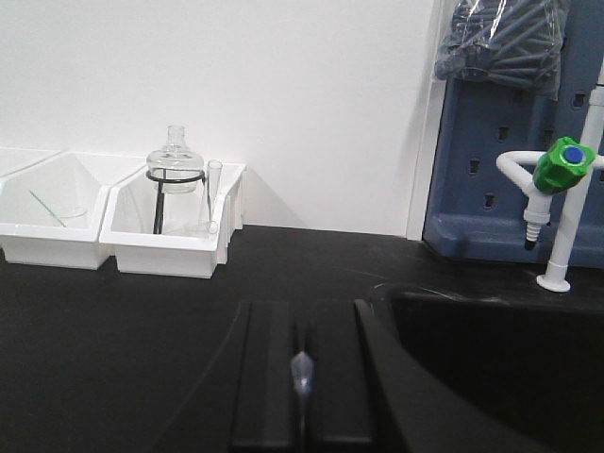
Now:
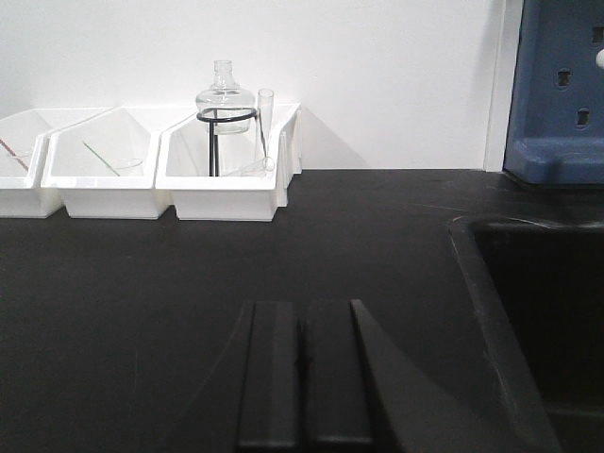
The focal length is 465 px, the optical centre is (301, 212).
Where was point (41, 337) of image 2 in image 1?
out of view
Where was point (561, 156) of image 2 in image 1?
[468, 234]
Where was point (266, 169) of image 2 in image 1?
[209, 231]
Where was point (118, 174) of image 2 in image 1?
[62, 223]
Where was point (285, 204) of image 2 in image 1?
[224, 261]
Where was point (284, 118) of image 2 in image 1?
[230, 180]
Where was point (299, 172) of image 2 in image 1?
[240, 227]
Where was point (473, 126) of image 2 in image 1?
[398, 199]
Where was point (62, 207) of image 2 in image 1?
[1, 252]
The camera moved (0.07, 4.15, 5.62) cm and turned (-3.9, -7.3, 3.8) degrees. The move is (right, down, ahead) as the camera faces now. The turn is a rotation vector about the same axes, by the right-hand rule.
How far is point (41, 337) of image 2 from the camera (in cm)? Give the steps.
Match in image 1: out of view, so can't triangulate
Depth by eye ≈ 42.1 cm
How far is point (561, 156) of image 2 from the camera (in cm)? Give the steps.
Match in image 1: (468, 234)
Lens distortion: small
With the camera's turn undone = (468, 234) rotated by (3.9, 7.3, -3.8) degrees = (539, 189)
Shift in y = 189 − 156 = 33 px
Pixels from centre = 189 − 212 = -23 px
Depth = (focal length × move down − pixels from centre × move ahead) ÷ shift = (465 × 4.15 − (-23) × 5.62) ÷ 33 = (1929.75 − (-129.26)) ÷ 33 = 2059.01 ÷ 33 = 62.4 cm
